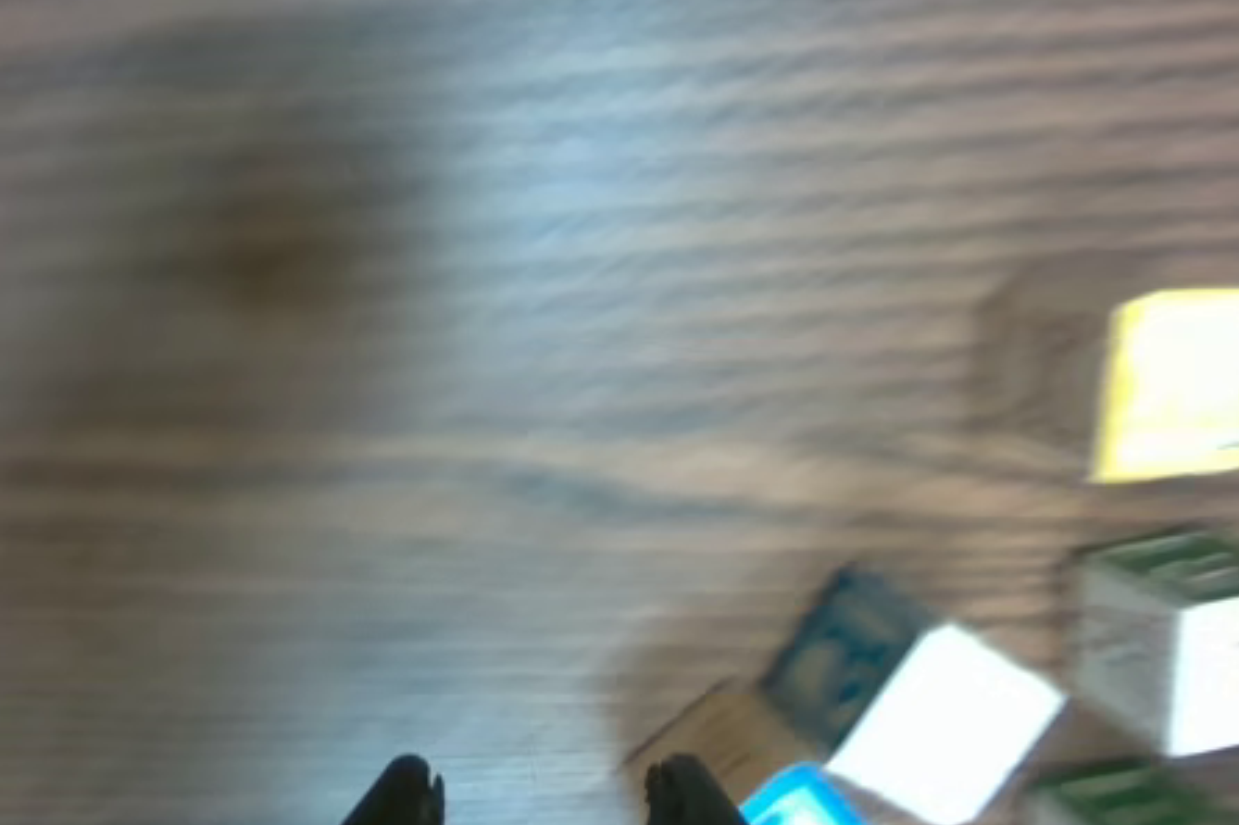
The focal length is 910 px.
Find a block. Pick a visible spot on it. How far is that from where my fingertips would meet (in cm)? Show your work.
Where the fingertips would meet: pixel (522, 804), depth ≈ 9.5 cm
Block: pixel (1209, 612), depth ≈ 15.5 cm
Ahead = object depth − fingertip depth = 15.5 − 9.5 = 6.0 cm
Right of the fingertips ≈ 11.8 cm
Down from the fingertips ≈ -1.2 cm
Total distance = √(ahead² + right² + down²) = √(6.0² + 11.8² + (-1.2)²) = 13.3 cm
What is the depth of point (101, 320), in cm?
14.1
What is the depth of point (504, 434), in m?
0.156
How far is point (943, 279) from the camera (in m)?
0.162
